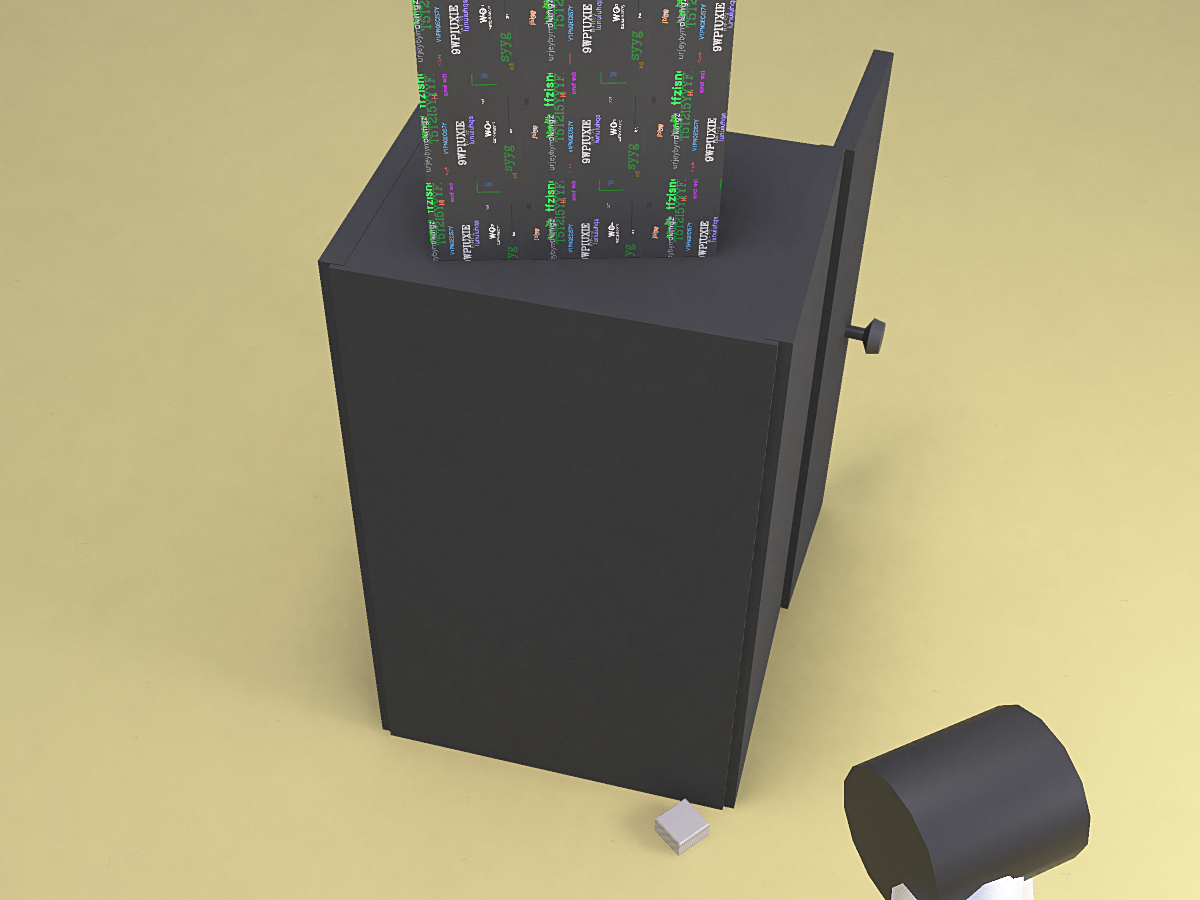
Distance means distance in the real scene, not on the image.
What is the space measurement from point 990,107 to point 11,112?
1.130 metres

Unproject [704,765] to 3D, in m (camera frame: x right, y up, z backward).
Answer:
(0.074, -0.223, -1.116)

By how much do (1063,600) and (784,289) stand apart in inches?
21.58

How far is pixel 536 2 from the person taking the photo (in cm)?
78.2

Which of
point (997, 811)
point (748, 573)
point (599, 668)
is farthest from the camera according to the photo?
point (599, 668)

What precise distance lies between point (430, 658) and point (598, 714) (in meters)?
0.125

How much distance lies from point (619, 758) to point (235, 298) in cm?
68.3

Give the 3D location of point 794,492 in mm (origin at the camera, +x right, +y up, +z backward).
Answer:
(143, -31, -1160)

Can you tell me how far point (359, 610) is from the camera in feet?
4.198

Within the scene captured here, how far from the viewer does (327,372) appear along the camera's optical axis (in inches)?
58.64

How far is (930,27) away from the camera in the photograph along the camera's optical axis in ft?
6.477

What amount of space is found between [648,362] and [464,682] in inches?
13.80

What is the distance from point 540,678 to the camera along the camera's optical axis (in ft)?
3.595

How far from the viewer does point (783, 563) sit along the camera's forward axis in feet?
3.927

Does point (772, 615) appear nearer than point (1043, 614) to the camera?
Yes

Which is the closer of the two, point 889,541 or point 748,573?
point 748,573

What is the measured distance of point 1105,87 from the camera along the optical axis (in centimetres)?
187.7

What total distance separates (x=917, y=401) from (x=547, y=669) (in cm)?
54.4

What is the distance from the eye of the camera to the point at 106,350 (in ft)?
4.948

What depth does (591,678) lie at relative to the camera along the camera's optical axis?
1081mm

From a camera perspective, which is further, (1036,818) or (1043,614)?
(1043,614)

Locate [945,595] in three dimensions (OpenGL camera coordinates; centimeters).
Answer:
(28.5, -12.0, -129.9)

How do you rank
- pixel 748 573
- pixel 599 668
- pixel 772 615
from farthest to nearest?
pixel 772 615 → pixel 599 668 → pixel 748 573
